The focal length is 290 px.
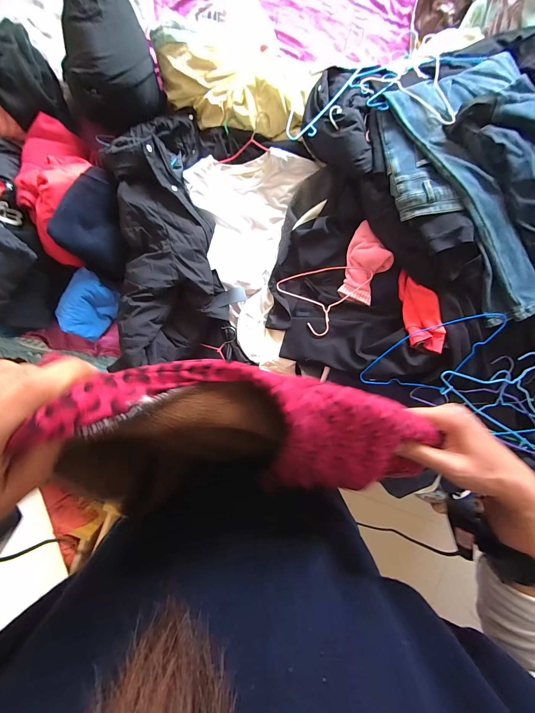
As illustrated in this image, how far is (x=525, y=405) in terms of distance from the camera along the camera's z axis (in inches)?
31.44

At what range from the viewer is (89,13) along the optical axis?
26.77 inches

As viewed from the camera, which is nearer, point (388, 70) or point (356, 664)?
point (356, 664)

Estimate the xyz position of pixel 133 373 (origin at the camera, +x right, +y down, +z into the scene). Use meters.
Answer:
(-0.082, 0.011, 0.176)

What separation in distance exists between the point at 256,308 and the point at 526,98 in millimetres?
788

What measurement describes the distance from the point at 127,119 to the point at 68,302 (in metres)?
0.55

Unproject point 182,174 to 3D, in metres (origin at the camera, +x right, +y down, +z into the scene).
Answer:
(-0.251, -0.539, 0.846)

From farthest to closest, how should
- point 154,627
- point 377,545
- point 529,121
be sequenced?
1. point 529,121
2. point 377,545
3. point 154,627

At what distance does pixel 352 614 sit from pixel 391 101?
985 millimetres

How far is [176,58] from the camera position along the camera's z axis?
770 millimetres

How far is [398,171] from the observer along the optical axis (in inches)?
27.73

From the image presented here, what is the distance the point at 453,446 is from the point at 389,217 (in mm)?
662

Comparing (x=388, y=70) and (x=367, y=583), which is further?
(x=388, y=70)

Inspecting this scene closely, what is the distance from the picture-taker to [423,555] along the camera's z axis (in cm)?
42.9

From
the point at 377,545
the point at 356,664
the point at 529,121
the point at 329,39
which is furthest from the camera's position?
the point at 329,39

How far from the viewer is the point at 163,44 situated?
0.77 m

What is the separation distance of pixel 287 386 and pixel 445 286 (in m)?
0.69

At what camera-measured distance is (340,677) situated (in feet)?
0.65

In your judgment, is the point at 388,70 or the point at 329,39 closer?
the point at 388,70

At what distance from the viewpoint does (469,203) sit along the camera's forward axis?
66.7 cm

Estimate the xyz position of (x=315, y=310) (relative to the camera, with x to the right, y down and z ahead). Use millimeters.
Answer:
(146, -138, 868)

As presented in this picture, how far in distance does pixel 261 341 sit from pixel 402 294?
437 millimetres

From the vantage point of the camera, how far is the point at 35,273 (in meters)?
0.82
